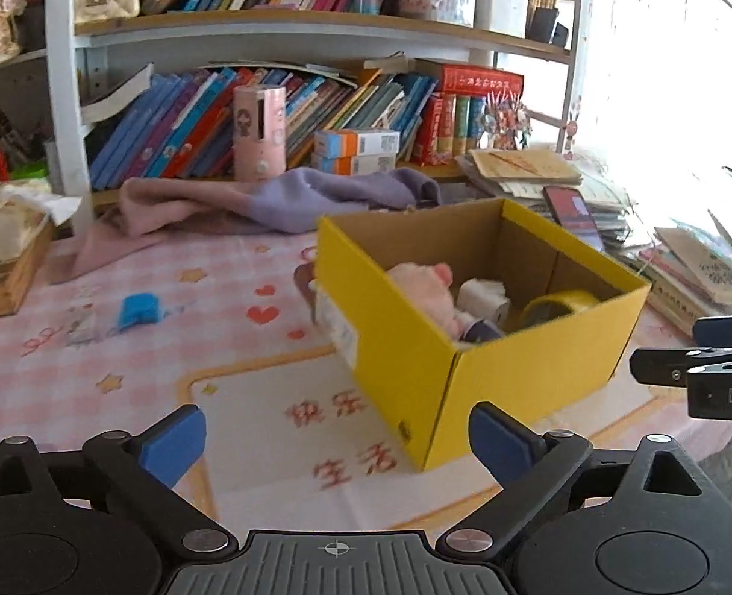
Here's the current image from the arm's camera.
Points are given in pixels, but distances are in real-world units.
**Let me check the distance from the spot at (x=492, y=59) to the spot at (x=369, y=50).**
Approximately 37.1 cm

**depth check: the spot at (x=247, y=358) beyond the spot at (x=384, y=522)? Answer yes or no.**
Yes

**Tell me the distance from the viewpoint to the spot at (x=369, y=50).**
Approximately 84.9 cm

**How far off is the spot at (x=479, y=441) from whoever took this picture?**
Approximately 12.7 cm

**Which is further off, the spot at (x=425, y=66) or the spot at (x=531, y=334)?**
The spot at (x=425, y=66)

**How far away does the spot at (x=492, y=59) sit from the point where this was shot?**
Approximately 101.4 cm

**Not the pixel distance, the real one: how far is the spot at (x=479, y=441) from the spot at (x=531, y=334)?**
Approximately 17.4 cm

